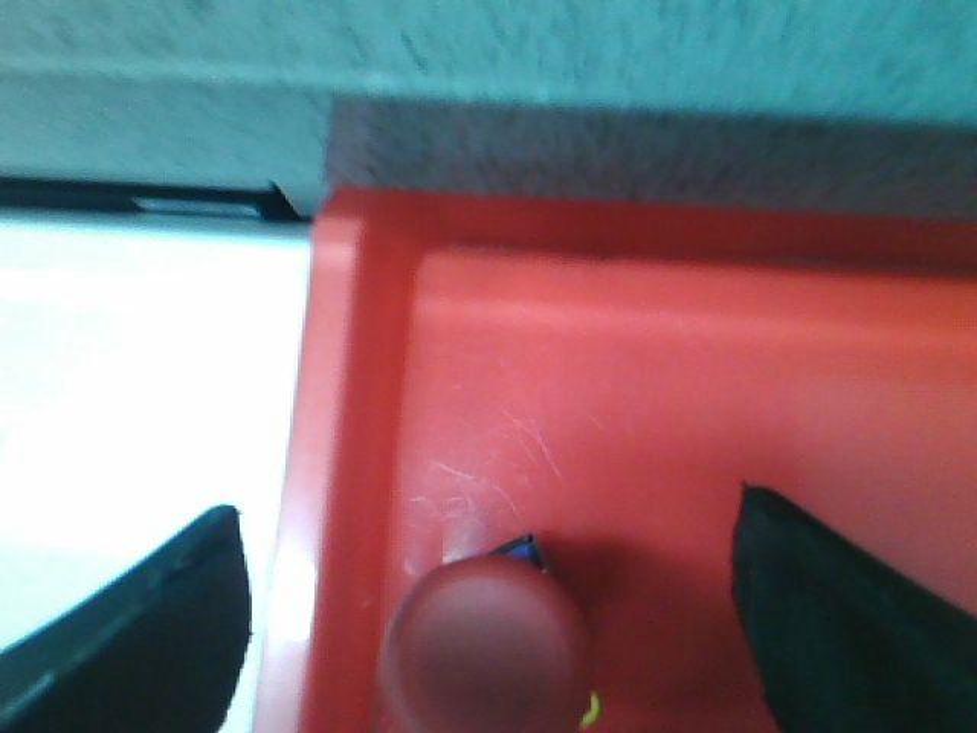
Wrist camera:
In the approach direction, what's the distance between the fingertips and the red plastic tray at pixel (571, 373) (centimeters)?
Answer: approx. 10.4cm
Which way is the red plastic tray at pixel (571, 373) from the fingertips, left or right, and how far (centimeters)?
Answer: right by 2.2cm
